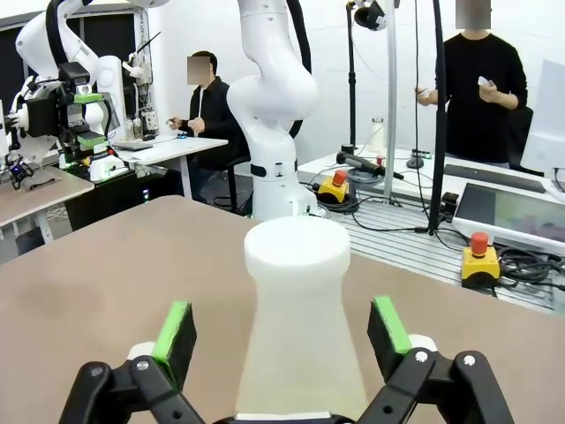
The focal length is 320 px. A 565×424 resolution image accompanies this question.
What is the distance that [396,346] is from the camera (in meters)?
0.101

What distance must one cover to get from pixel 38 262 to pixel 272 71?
60.0 centimetres

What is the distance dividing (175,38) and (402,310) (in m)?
4.475

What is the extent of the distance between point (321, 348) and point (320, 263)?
5.0 cm

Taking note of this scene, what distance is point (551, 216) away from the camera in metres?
0.675

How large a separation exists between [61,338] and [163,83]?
457.1 cm

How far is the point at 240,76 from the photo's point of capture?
329.1 centimetres

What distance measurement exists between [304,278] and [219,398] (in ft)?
0.601

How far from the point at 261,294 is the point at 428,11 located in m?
2.682

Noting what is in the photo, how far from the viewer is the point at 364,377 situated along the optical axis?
257mm

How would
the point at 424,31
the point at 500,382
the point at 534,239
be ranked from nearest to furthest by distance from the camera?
the point at 500,382
the point at 534,239
the point at 424,31

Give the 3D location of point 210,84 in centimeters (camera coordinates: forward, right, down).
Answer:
(233.2, -55.7, -105.2)

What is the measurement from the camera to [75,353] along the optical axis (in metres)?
0.283

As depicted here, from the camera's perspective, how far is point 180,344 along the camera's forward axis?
113mm

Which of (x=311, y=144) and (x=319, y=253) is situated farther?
(x=311, y=144)

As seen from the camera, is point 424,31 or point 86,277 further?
point 424,31

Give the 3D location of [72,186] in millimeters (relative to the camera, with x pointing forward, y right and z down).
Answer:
(1359, -1043, -155)

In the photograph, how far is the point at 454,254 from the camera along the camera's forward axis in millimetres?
669

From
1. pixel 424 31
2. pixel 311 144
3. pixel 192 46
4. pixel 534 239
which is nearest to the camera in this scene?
pixel 534 239

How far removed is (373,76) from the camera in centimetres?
244.0

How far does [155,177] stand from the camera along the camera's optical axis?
7.941ft

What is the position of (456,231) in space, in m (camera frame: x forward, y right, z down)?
(0.760, 0.467, 0.038)

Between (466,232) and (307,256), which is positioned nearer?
(307,256)
